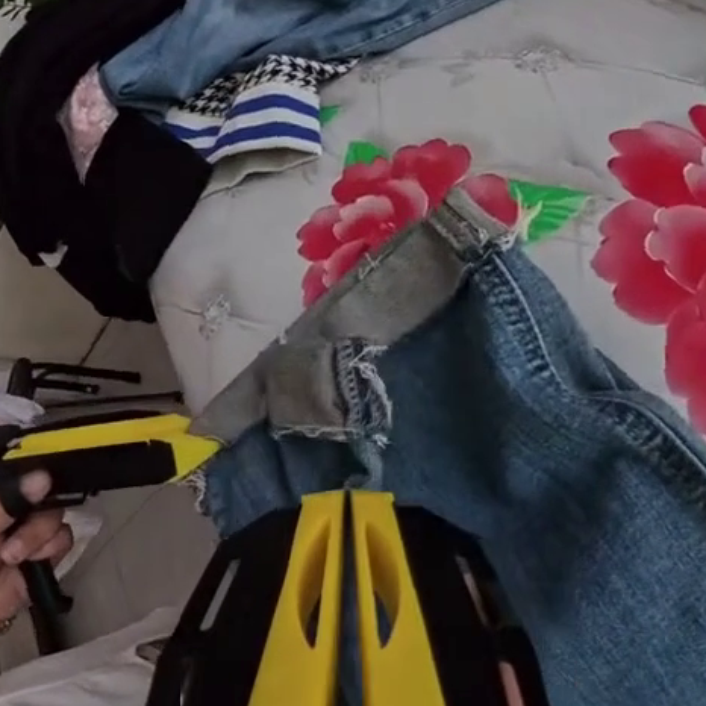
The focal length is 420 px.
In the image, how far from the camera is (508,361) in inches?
6.34

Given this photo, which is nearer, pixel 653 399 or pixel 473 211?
pixel 653 399

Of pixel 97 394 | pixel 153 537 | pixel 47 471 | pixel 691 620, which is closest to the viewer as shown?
pixel 691 620

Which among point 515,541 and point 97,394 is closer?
point 515,541

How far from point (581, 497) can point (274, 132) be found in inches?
11.59

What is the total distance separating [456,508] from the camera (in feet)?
0.559

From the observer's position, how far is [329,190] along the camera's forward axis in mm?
287

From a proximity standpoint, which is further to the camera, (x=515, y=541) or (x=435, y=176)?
(x=435, y=176)

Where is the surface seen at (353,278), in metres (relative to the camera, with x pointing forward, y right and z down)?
(0.228, 0.001, -0.039)

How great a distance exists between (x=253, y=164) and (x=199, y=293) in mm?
107

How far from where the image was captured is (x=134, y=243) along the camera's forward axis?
372mm

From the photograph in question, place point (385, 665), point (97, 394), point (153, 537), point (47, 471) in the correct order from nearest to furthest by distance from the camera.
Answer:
point (385, 665)
point (47, 471)
point (153, 537)
point (97, 394)

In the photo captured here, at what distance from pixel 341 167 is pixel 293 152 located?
4.5 centimetres

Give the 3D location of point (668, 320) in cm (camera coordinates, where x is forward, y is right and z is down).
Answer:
(16.4, 13.7, -2.5)

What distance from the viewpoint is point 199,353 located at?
0.294 m

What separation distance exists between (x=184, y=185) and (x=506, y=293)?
0.287 metres

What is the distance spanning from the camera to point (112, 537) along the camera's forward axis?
1.555m

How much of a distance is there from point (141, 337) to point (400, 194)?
1847 millimetres

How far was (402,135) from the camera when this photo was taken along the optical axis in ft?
0.899

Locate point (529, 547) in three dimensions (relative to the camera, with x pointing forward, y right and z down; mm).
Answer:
(145, 70, 70)

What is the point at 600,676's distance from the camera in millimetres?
111

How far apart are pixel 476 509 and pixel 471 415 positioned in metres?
0.039

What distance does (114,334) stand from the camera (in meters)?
1.992
